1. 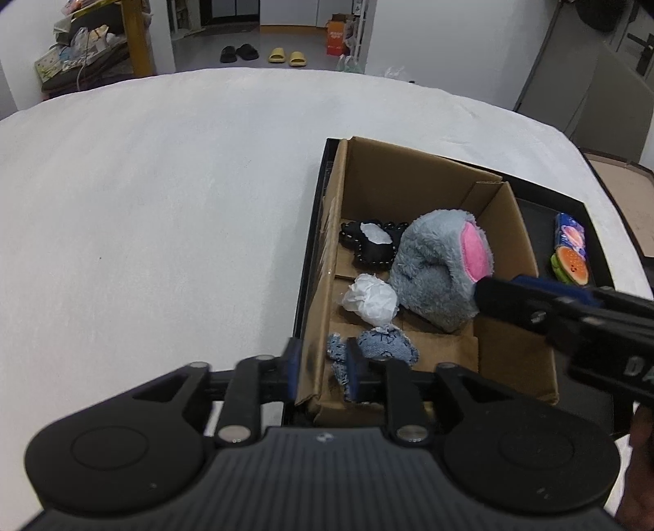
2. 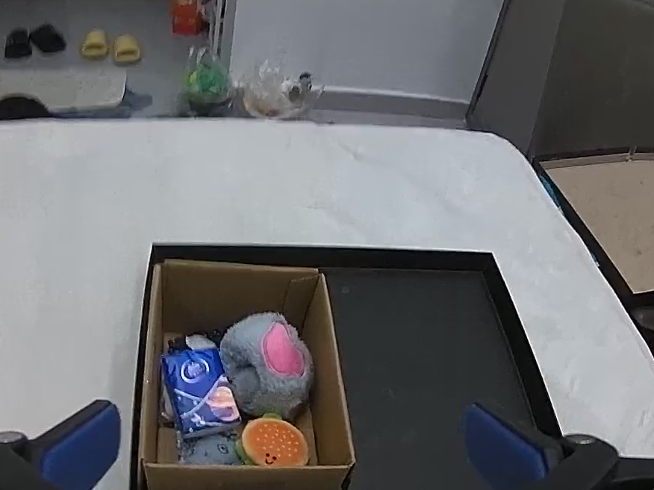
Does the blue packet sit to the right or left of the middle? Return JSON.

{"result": "left"}

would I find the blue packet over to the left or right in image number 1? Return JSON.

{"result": "right"}

